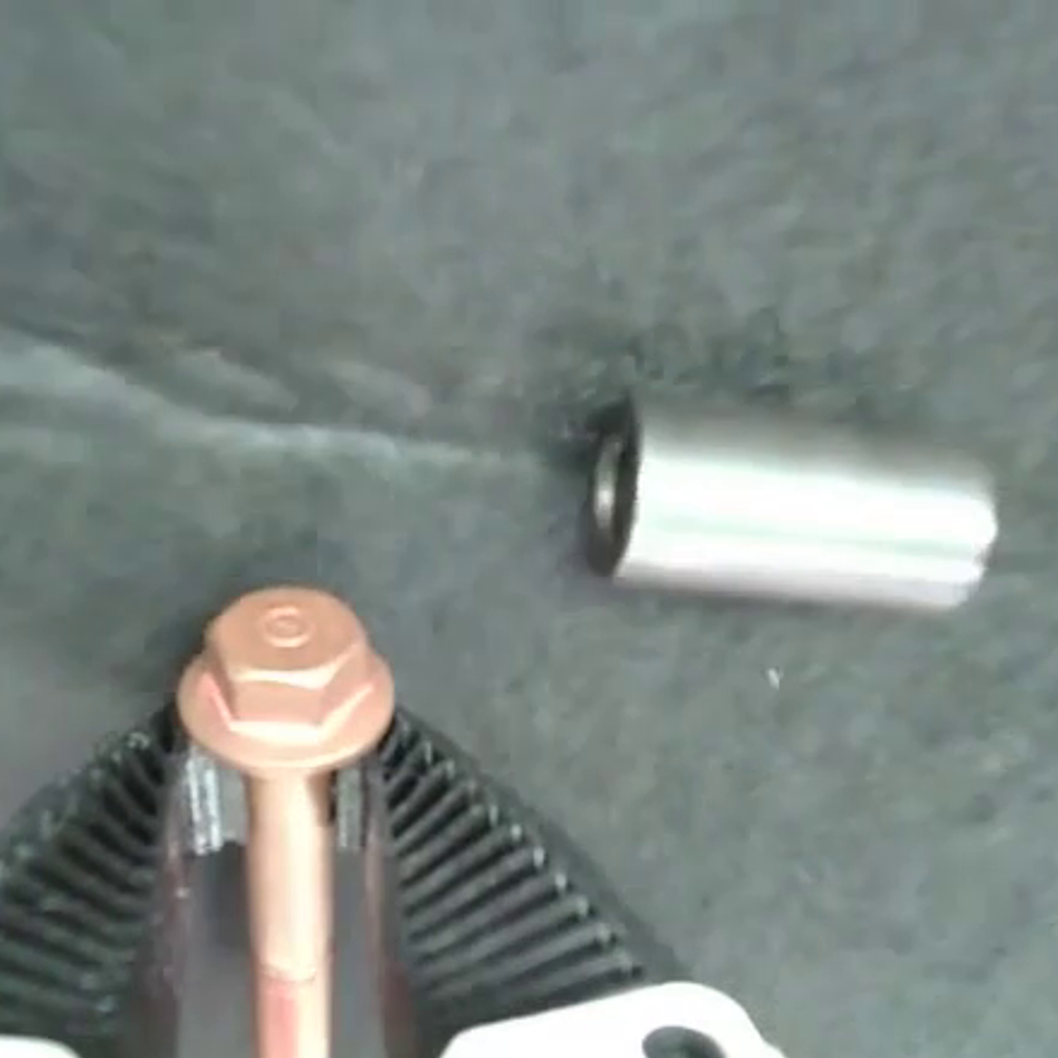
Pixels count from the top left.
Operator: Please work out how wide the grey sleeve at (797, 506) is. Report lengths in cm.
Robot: That'd be about 1.8 centimeters.
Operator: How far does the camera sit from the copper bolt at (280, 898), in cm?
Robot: 12.4 centimeters from the camera.
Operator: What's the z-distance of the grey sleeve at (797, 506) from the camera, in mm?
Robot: Roughly 106 millimeters.
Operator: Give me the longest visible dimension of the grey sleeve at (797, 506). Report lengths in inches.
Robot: 1.5 inches, roughly.
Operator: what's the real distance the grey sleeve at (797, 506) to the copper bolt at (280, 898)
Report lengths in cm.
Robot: It comes to 7.0 centimeters.
